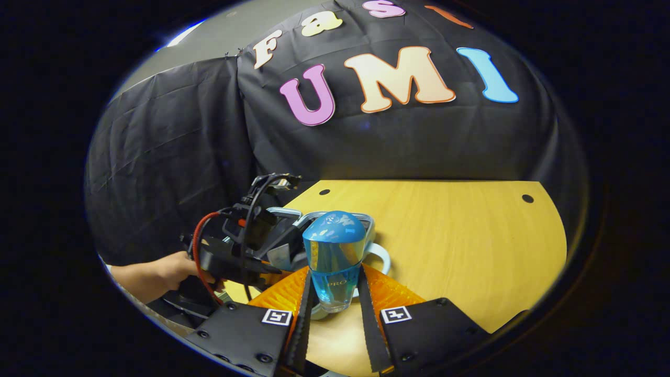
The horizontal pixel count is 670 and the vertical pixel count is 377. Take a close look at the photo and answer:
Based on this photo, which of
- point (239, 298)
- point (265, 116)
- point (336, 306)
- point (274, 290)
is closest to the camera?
point (274, 290)

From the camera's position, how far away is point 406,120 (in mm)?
545

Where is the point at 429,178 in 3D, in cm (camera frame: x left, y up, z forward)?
(-40.4, 6.8, 63.4)

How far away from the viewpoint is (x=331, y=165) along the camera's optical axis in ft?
2.75

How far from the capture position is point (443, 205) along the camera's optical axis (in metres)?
0.47

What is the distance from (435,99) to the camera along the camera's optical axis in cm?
43.9

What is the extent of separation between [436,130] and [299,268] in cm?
69.8

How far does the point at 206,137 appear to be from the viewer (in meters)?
0.67

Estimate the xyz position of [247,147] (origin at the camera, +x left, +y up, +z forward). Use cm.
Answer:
(57.3, 33.8, 96.3)

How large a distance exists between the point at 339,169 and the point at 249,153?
2.065ft

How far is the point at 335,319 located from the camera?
0.807 feet

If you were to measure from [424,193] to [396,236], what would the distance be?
0.832ft

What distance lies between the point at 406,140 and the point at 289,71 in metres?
0.69

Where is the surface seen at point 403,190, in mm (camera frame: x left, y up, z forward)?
(-277, 11, 634)

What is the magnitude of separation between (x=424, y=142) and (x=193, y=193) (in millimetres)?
1286

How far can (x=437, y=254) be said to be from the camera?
323 mm

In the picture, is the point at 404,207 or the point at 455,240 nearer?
the point at 455,240

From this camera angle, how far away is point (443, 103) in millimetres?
435

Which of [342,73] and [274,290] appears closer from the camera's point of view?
[274,290]

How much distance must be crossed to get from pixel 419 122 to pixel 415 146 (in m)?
0.11

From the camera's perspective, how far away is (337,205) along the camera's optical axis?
2.227 feet

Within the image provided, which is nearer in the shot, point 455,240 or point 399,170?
point 455,240

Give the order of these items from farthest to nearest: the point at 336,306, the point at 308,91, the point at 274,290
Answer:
the point at 308,91 > the point at 336,306 > the point at 274,290
